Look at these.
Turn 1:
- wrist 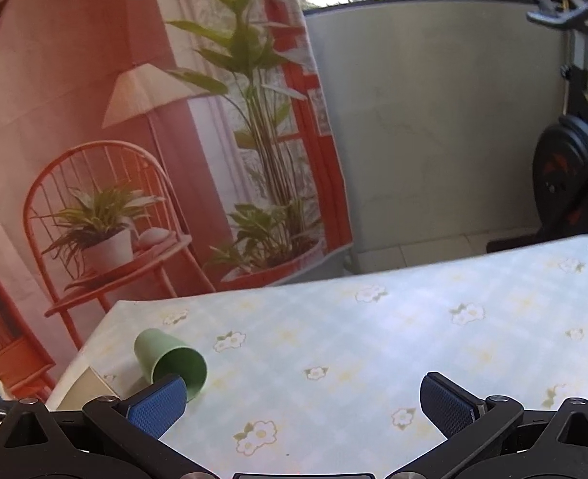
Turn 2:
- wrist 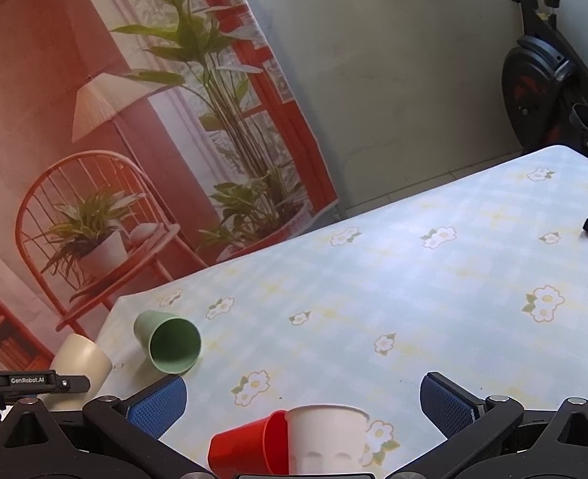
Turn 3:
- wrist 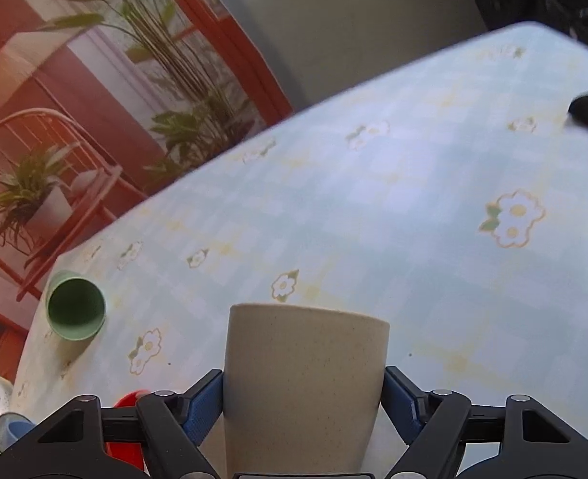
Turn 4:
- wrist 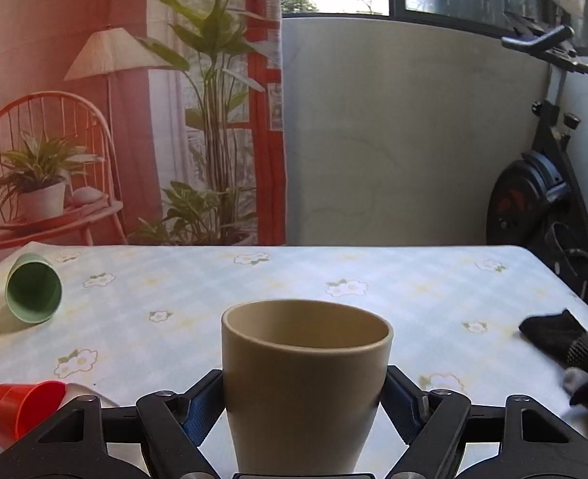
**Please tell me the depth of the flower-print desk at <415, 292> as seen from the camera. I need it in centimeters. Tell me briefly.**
The depth is 35 cm.

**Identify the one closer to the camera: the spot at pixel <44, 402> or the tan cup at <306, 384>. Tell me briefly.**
The tan cup at <306, 384> is nearer.

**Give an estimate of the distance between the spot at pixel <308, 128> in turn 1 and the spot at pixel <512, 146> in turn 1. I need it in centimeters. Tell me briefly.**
Around 84 cm, point to point.

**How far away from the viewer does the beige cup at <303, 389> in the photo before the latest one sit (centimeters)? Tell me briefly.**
About 10 cm from the camera.

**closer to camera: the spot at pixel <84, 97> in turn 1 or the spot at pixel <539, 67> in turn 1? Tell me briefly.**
Going with the spot at pixel <84, 97> in turn 1.

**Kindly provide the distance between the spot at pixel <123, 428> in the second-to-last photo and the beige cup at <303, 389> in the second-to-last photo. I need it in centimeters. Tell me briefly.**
That's roughly 5 cm.

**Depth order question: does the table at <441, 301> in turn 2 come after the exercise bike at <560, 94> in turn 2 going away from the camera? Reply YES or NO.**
NO

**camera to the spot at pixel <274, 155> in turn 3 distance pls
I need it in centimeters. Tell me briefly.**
Close to 37 cm.

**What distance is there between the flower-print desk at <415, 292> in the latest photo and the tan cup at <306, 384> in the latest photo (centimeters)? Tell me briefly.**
Around 29 cm.

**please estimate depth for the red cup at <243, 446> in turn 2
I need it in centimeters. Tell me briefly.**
Depth: 23 cm.

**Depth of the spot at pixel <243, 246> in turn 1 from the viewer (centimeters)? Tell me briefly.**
Depth: 102 cm.

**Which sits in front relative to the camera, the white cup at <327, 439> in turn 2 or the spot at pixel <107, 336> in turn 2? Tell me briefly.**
The white cup at <327, 439> in turn 2 is closest.

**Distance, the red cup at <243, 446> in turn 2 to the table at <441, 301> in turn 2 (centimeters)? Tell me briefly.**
I'd say 23 cm.

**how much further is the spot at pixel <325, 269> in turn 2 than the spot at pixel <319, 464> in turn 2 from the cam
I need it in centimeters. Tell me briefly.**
Looks like 25 cm.

